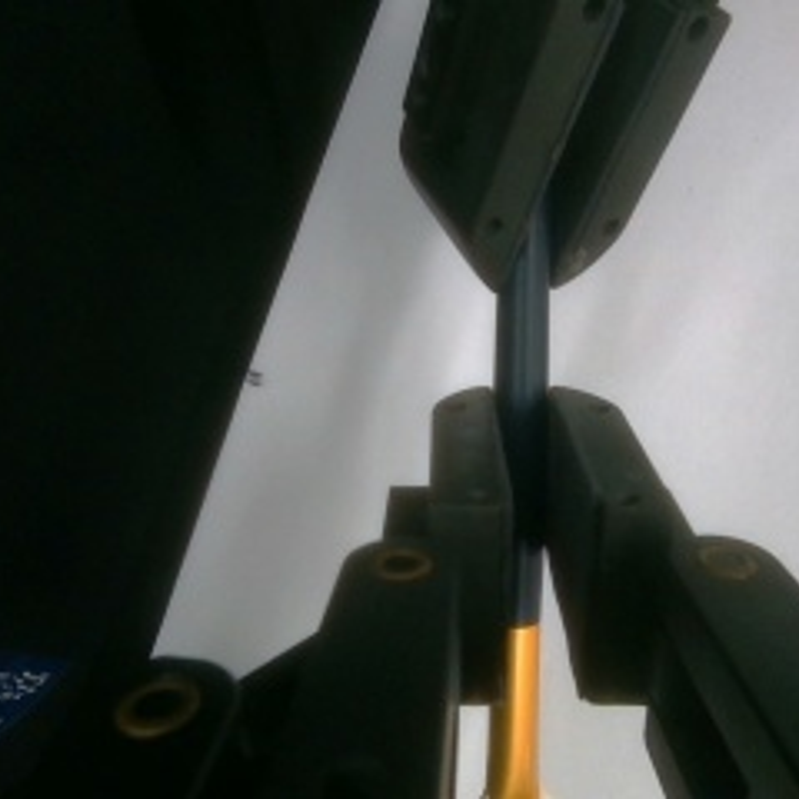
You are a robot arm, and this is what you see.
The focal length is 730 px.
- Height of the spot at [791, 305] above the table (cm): 0.0
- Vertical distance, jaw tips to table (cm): 4.3
